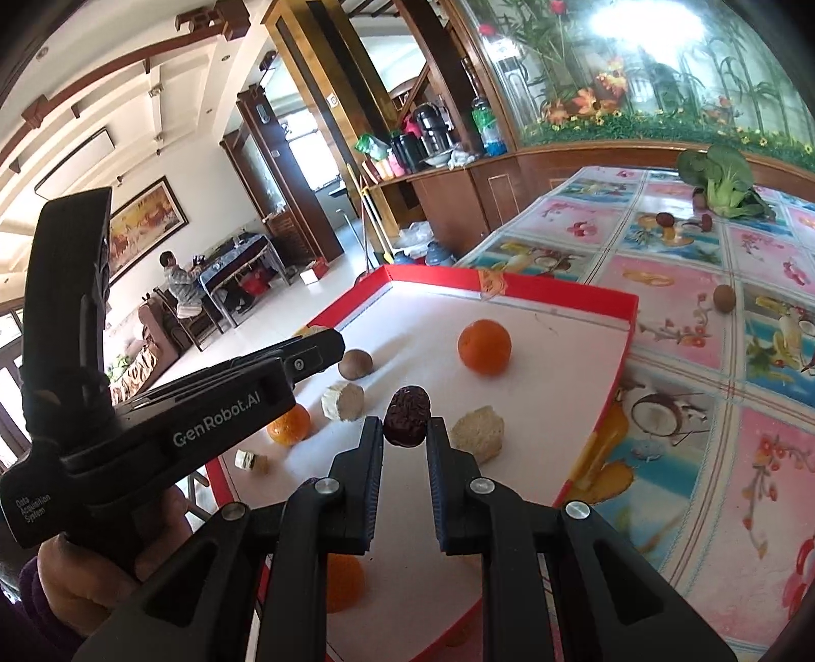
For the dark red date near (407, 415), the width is 1.7 cm.
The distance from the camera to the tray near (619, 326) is 17.5 cm.
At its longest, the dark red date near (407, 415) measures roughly 2.5 cm.
